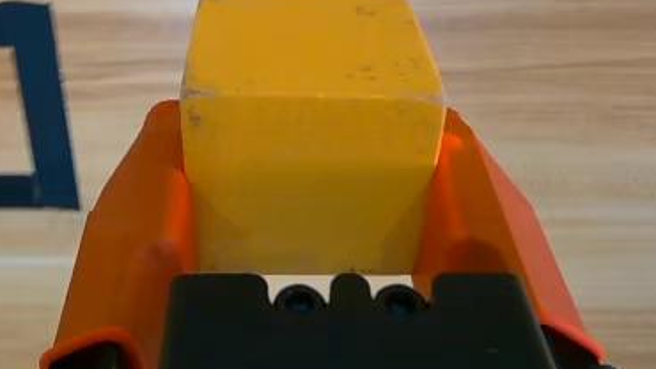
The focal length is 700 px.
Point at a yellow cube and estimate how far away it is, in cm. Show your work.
Pixel: (312, 96)
Edge pixels: (183, 132), (440, 132)
Size in pixels = 440 - 183 = 257 px
Actual size ≈ 4.3 cm
Depth = focal length · actual size / size in pixels = 700 · 4.3 / 257 = 11.7 cm
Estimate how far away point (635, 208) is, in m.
0.318
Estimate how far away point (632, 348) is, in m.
0.354
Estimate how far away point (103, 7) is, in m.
0.283
